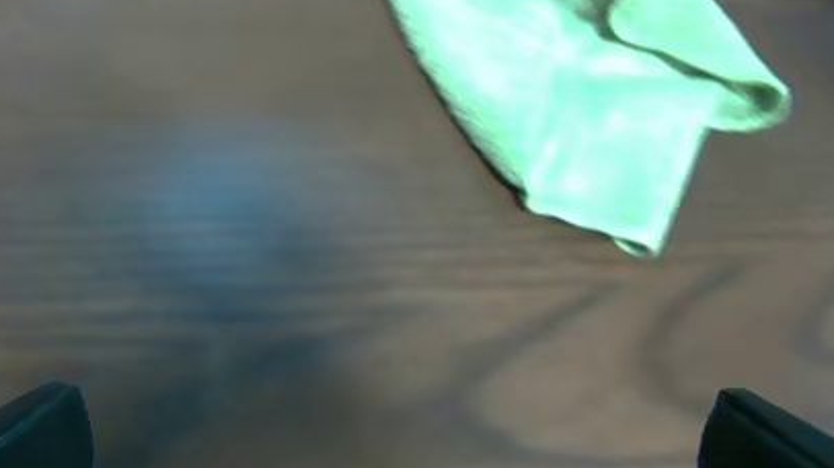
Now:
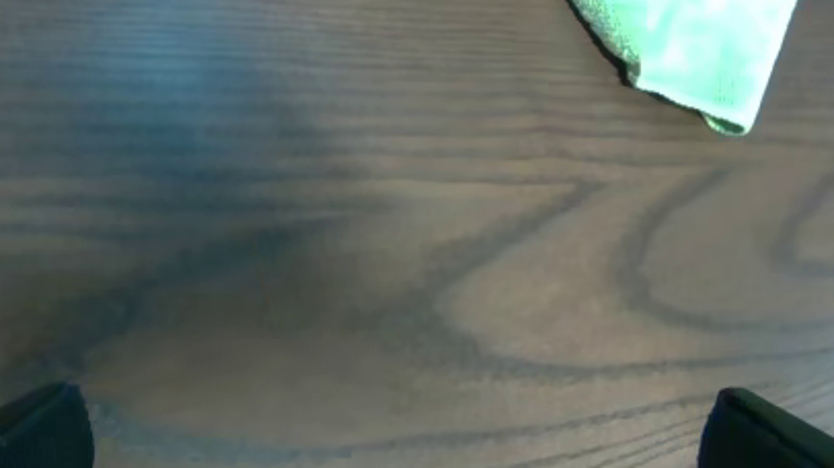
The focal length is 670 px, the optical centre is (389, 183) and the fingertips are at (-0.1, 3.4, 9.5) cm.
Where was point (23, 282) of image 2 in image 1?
[103, 387]
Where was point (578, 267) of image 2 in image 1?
[601, 363]
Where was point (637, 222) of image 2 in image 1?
[654, 318]
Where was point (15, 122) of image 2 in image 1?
[93, 251]
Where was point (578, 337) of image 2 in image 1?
[610, 430]
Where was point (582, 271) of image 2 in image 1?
[605, 366]
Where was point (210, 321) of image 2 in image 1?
[261, 419]
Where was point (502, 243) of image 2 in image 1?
[524, 342]
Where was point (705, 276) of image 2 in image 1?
[731, 367]
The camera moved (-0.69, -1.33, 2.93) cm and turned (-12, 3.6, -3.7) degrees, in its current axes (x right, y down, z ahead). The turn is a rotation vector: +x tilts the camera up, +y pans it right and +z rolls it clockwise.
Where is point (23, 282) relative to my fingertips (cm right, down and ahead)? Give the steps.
Same point in image 1: (103, 387)
Lens distortion: small
With the camera's turn undone = (103, 387) rotated by (12, -3.6, 3.7) degrees = (56, 225)
Disparity in y = 225 − 282 = -57 px
Pixels from centre = 225 − 183 = 42 px
Depth = (focal length × move down − pixels from centre × move ahead) / disparity = (670 × (-1.33) − 42 × 2.93) / (-57) = (-891.1 − 123.06) / (-57) = -1014.16 / (-57) = 17.8 cm
Right of the camera = (x − centre x) × depth / focal length = (23 − 389) × 17.8 / 670 = -9.7 cm
Down from the camera = (y − centre y) × depth / focal length = (282 − 183) × 17.8 / 670 = 2.6 cm
From the fingertips = (right, down, depth) − fingertips = (-9.7, 2.6, 17.8) − (-0.1, 3.4, 9.5) = (-9.6, -0.8, 8.3) cm
Would the fingertips close on that exact spot? no
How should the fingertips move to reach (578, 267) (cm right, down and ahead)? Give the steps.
Same point in image 1: (601, 363)
Lens distortion: small
With the camera's turn undone = (601, 363) rotated by (12, -3.6, 3.7) degrees = (542, 228)
Disparity in y = 228 − 267 = -39 px
Pixels from centre = 228 − 183 = 45 px
Depth = (focal length × move down − pixels from centre × move ahead) / disparity = (670 × (-1.33) − 45 × 2.93) / (-39) = (-891.1 − 131.85) / (-39) = -1022.95 / (-39) = 26.2 cm
Right of the camera = (x − centre x) × depth / focal length = (578 − 389) × 26.2 / 670 = 7.4 cm
Down from the camera = (y − centre y) × depth / focal length = (267 − 183) × 26.2 / 670 = 3.3 cm
From the fingertips = (right, down, depth) − fingertips = (7.4, 3.3, 26.2) − (-0.1, 3.4, 9.5) = (7.5, -0.1, 16.7) cm
Would the fingertips close on that exact spot? no
